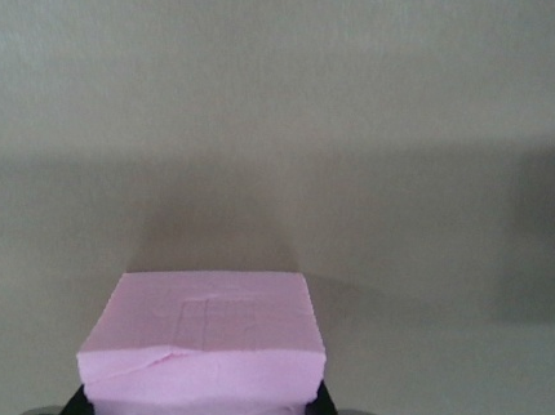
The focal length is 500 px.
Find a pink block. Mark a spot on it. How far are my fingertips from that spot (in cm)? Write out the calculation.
Where the fingertips would meet: pixel (207, 400), depth ~ 16.4 cm
Pink block: pixel (201, 342), depth ~ 12.7 cm
Ahead = object depth - fingertip depth = 12.7 - 16.4 = -3.7 cm
Right of the fingertips ~ 0.1 cm
Down from the fingertips ~ -2.9 cm
Distance = sqrt(ahead**2 + right**2 + down**2) = sqrt((-3.7)**2 + 0.1**2 + (-2.9)**2) = 4.7 cm
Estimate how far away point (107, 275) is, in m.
0.176
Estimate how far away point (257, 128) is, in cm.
16.4
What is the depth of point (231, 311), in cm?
14.5
